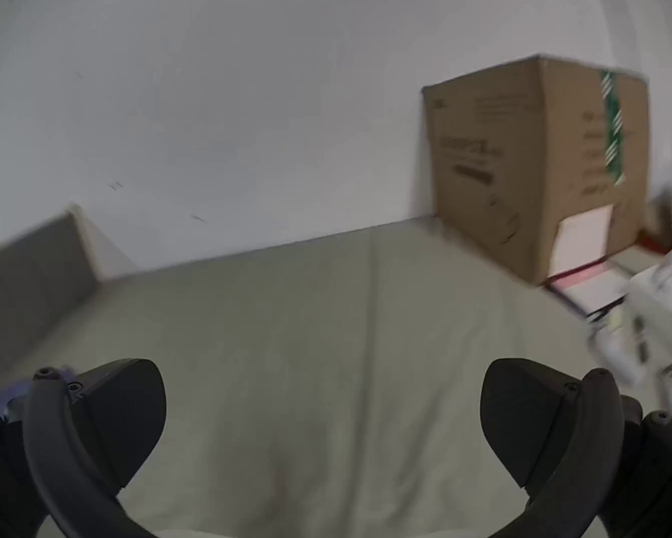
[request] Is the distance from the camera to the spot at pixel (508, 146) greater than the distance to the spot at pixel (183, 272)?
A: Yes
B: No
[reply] B
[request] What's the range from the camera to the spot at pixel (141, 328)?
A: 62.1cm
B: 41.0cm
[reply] A
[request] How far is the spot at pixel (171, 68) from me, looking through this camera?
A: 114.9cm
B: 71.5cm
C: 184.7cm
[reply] B
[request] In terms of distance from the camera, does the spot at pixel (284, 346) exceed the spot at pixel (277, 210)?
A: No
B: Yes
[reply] A
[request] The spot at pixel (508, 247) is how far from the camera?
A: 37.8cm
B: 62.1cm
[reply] B
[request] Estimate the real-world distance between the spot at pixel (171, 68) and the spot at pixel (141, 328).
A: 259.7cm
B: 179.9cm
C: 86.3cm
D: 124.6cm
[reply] C
